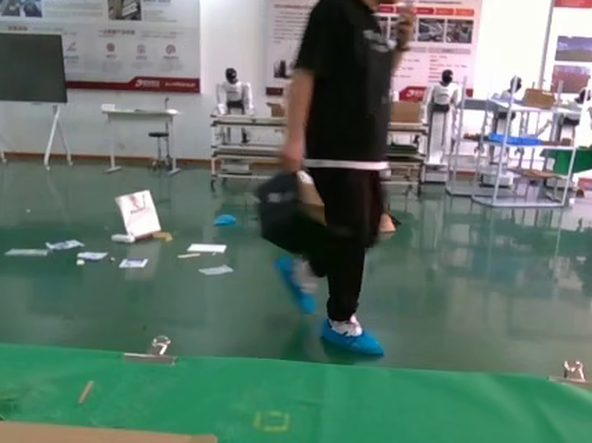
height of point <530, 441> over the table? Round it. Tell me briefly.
Its height is 0 centimeters.
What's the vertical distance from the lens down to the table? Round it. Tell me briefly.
It's 35 centimeters up.
